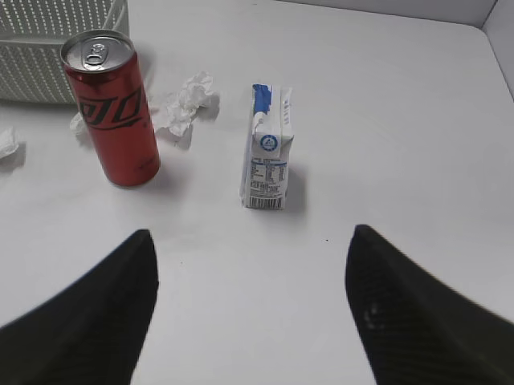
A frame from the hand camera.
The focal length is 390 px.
Q: The gripper tips — how far from the can @ (x=99, y=58)?
A: 9.4in
Q: Is the gripper to the left of the tissue @ (x=10, y=144) in the image? Write 1 for yes and 0 for no.
A: 0
Q: Project the fingertip-to-tissue @ (x=10, y=144) vector onto the approach axis: how long is it?
A: 11.2in
